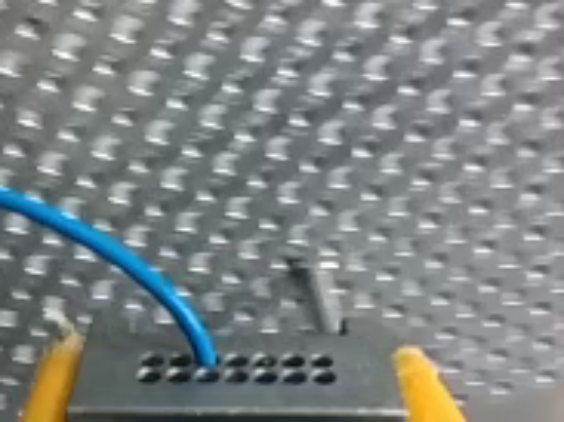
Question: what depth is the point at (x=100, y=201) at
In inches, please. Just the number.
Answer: 13.4

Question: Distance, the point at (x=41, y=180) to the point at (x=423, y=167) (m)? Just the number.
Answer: 0.144

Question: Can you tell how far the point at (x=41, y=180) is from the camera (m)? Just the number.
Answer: 0.332

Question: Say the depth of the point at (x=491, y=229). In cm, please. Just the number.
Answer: 37.5

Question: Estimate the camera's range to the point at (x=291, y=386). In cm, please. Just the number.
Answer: 11.9

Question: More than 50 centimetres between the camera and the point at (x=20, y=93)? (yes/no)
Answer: no

